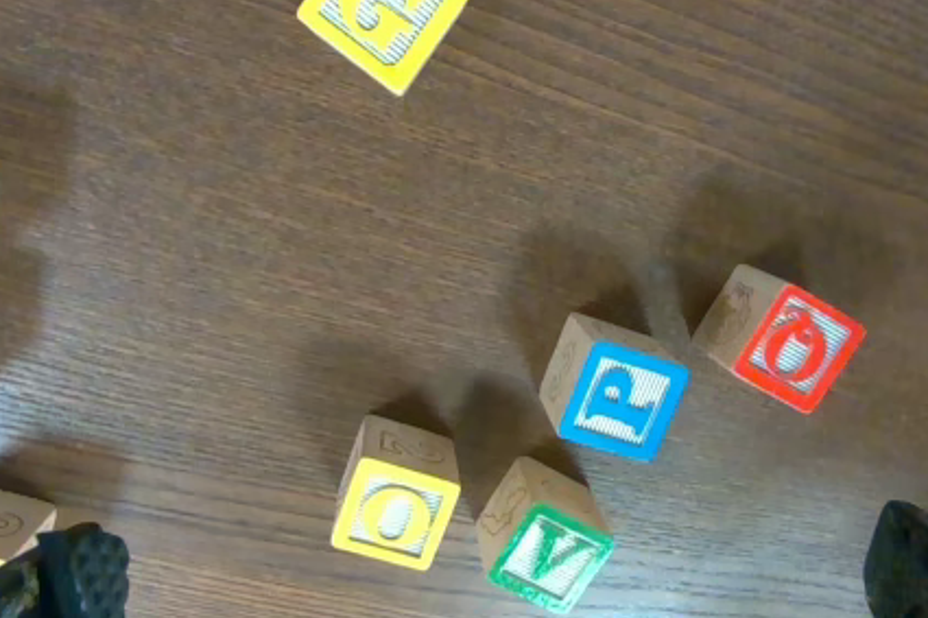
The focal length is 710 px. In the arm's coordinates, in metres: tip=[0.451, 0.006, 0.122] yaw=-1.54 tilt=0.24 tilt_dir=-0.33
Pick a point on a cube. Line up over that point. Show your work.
Cube: at (383, 3)
Spot straight below the gripper: (435, 323)
Offset right in the image ~ -0.013 m
Offset up in the image ~ 0.086 m
Image right, in the arm's axes = (cos(yaw), sin(yaw)) = (cos(-1.54), sin(-1.54)) = (0.031, -1.000)
Image up, in the arm's axes = (-sin(yaw), cos(yaw)) = (1.000, 0.031)
Move = offset right * image right + offset up * image up = -0.013 * (0.031, -1.000) + 0.086 * (1.000, 0.031) = (0.086, 0.016) m
Goal = tip + move = (0.451, 0.006) + (0.086, 0.016) = (0.537, 0.022) m
Distance to move = sqrt(0.086**2 + 0.016**2) = 0.087 m
Lined up before moving (within 0.02 m)? 0.087 >= 0.02, so no
